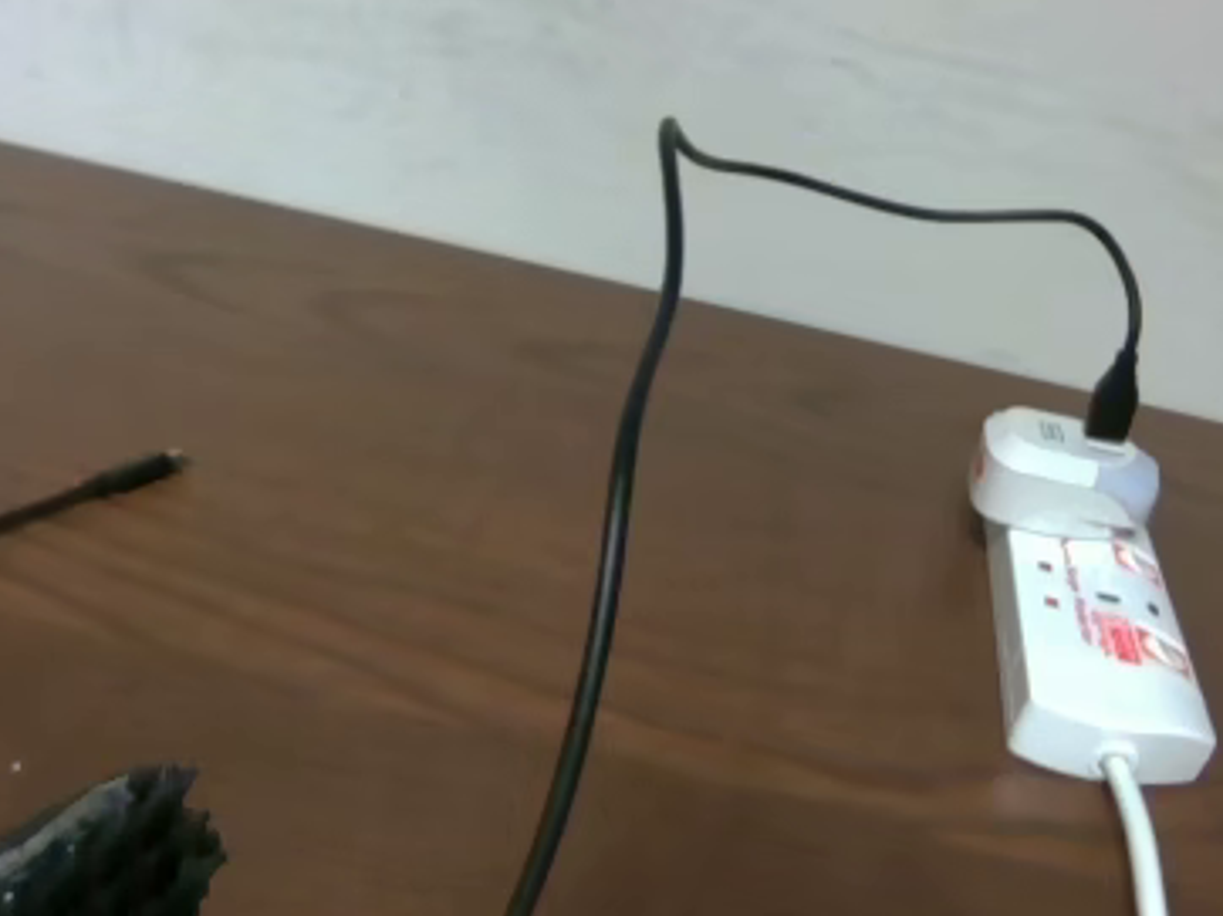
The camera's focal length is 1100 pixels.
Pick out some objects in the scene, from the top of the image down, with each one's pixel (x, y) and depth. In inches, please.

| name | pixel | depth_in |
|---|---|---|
| black cable | [1116, 397] | 16.7 |
| white plug adapter | [1096, 664] | 14.1 |

